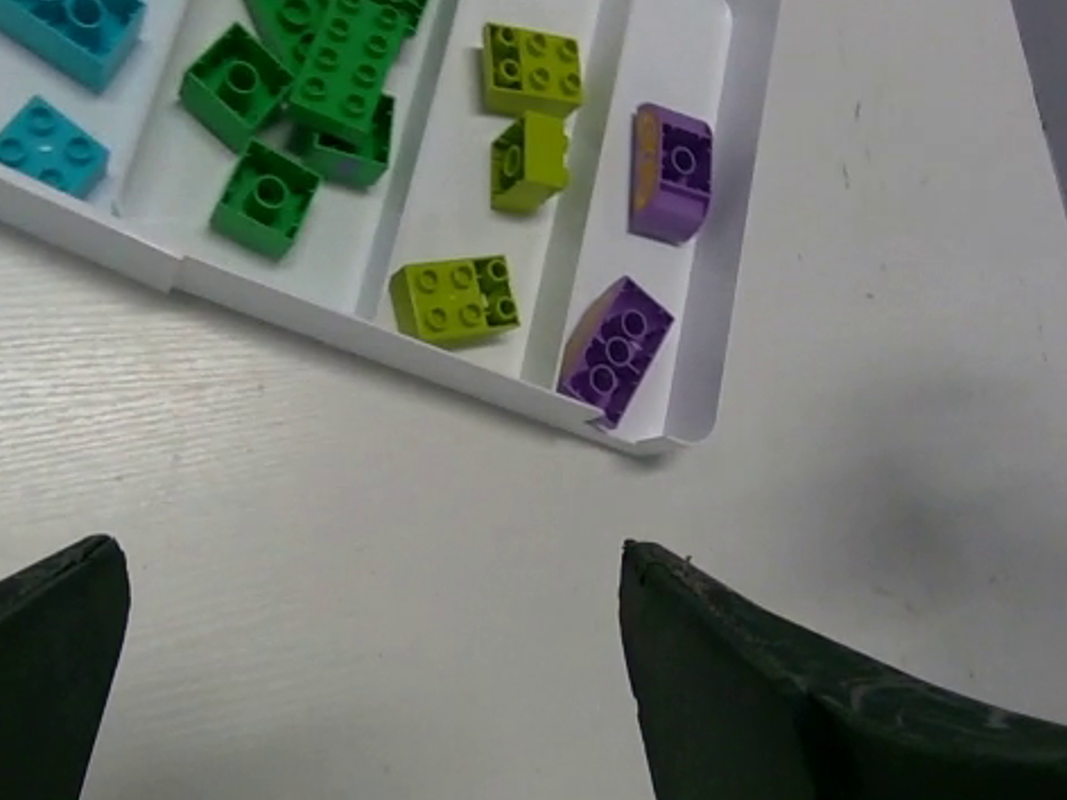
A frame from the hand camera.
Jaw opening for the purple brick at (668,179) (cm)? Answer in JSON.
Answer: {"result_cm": 3.9}
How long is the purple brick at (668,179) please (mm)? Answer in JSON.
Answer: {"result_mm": 61}
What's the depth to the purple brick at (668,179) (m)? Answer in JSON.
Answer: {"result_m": 0.420}
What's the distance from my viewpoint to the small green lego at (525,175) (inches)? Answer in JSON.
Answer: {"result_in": 14.6}
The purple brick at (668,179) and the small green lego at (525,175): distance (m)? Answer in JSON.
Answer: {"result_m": 0.091}
